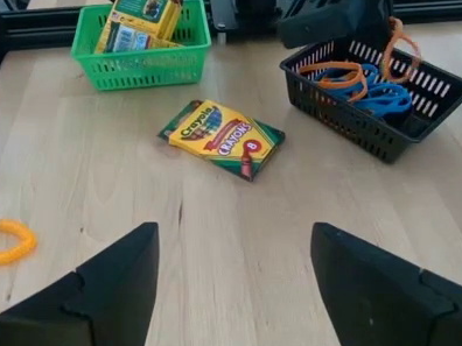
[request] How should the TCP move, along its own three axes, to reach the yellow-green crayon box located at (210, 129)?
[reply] 5 mm left / 38 mm down / 289 mm forward.
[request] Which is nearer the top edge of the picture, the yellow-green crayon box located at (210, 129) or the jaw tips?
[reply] The yellow-green crayon box located at (210, 129).
